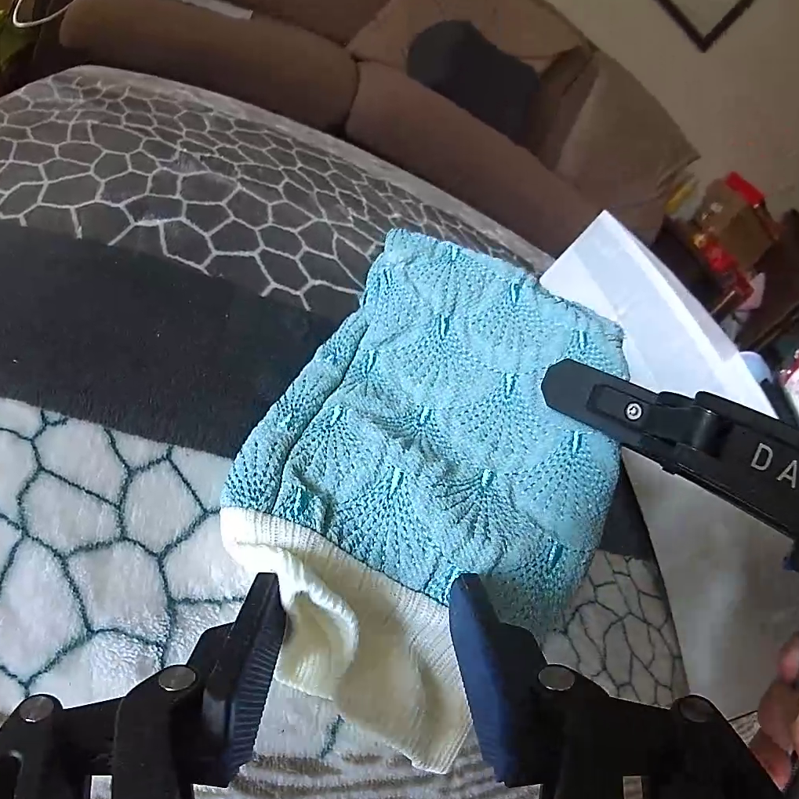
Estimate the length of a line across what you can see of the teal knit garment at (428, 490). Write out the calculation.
Actual size ~ 11.9 cm
Edge pixels: (279, 397), (579, 585)
Size in pixels = sqrt((579 - 279)**2 + (585 - 397)**2) = 354 px
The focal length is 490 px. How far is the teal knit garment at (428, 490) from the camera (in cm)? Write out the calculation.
Depth = focal length * actual size / size in pixels = 490 * 11.9 / 354 = 16.5 cm
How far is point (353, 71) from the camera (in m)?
0.74
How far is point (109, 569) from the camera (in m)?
0.12
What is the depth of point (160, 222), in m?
0.20
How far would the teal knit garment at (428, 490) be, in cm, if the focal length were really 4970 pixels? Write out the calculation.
Depth = focal length * actual size / size in pixels = 4970 * 11.9 / 354 = 167.1 cm
